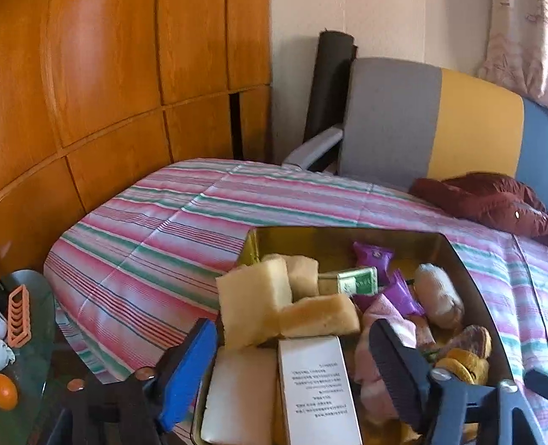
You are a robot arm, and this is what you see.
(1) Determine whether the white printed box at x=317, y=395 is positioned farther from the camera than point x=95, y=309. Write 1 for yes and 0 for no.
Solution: 0
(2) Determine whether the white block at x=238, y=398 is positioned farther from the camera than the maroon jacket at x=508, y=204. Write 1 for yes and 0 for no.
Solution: 0
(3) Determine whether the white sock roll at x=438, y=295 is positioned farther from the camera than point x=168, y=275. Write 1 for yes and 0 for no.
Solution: 0
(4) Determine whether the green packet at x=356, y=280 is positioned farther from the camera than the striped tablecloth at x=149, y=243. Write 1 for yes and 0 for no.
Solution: 0
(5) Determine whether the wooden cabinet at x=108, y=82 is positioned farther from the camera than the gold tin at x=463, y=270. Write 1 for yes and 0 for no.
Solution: 1
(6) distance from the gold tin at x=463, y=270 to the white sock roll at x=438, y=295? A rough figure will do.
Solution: 6 cm.
